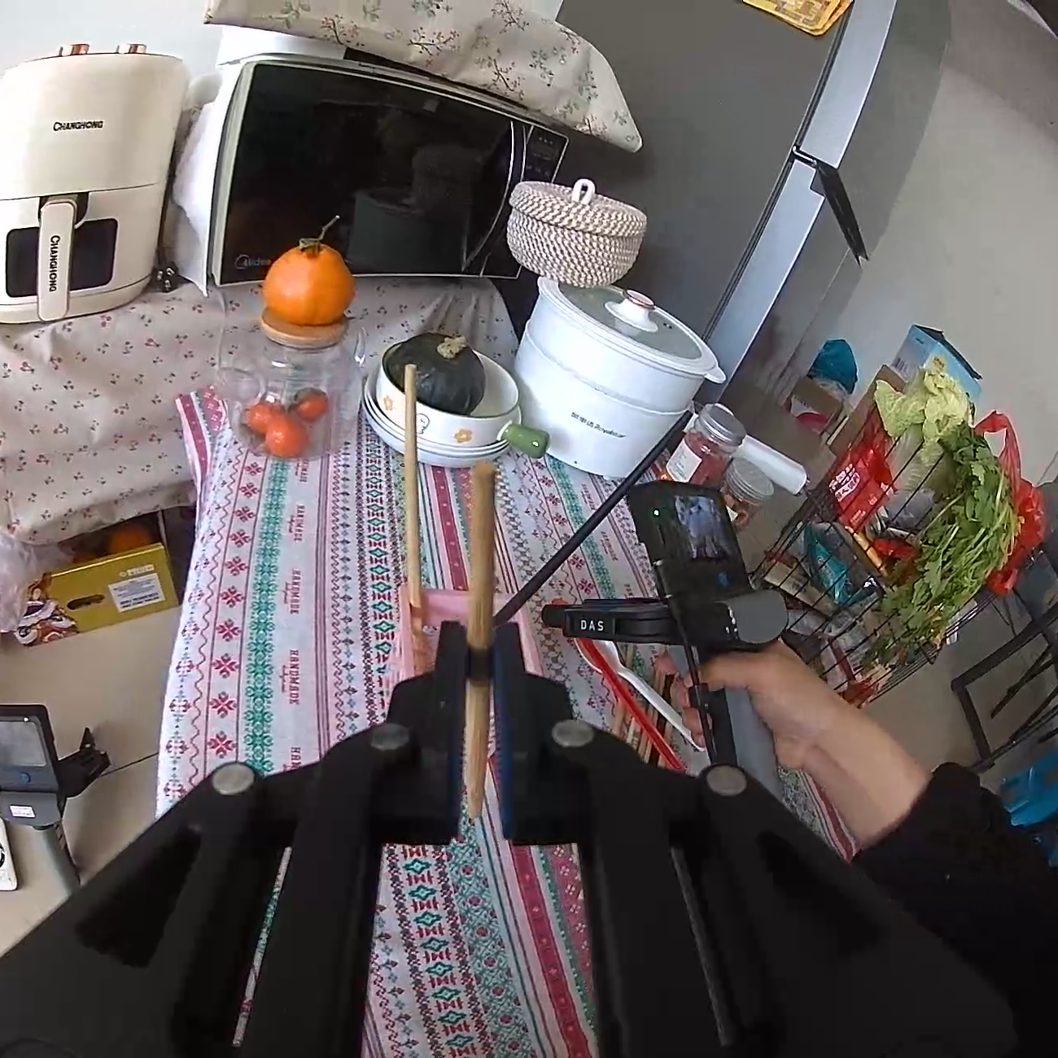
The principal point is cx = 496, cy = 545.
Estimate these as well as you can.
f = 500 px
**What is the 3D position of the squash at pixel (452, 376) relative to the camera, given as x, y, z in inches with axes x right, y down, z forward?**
-1.0, -5.1, 18.4

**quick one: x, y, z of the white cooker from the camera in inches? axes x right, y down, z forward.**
5.2, -5.8, 19.1

